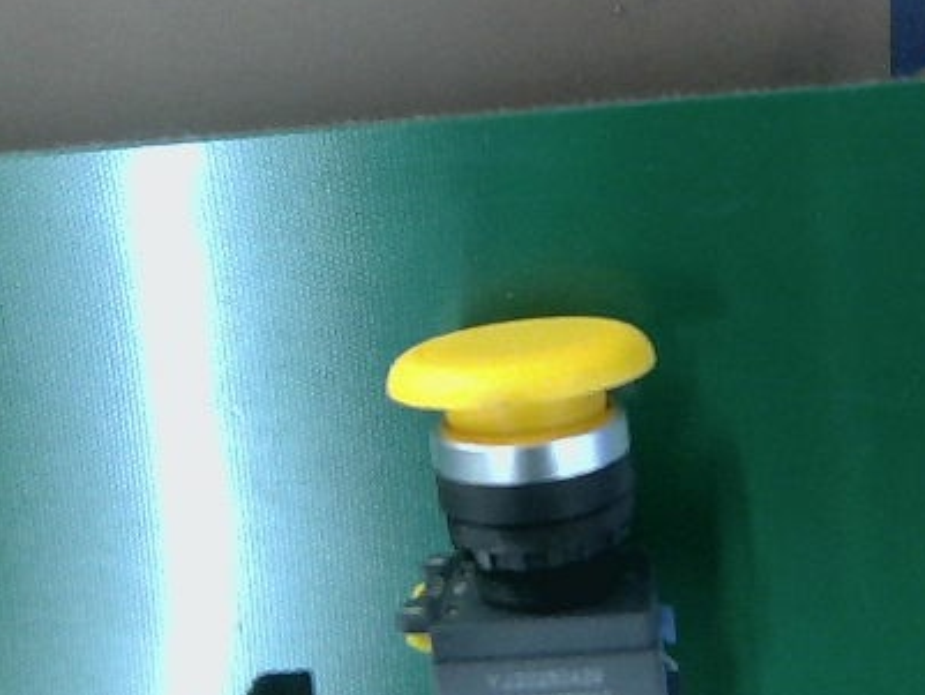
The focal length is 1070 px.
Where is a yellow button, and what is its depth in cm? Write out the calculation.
Pixel: (517, 379)
Endpoints: (393, 397), (654, 364)
Size in pixels = √((654 - 393)² + (397 - 364)²) = 263 px
True size ≈ 4.0 cm
Depth = focal length · true size / size in pixels = 1070 · 4.0 / 263 = 16.3 cm
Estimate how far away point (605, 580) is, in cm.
15.8
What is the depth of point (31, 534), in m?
0.188
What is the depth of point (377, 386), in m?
0.181
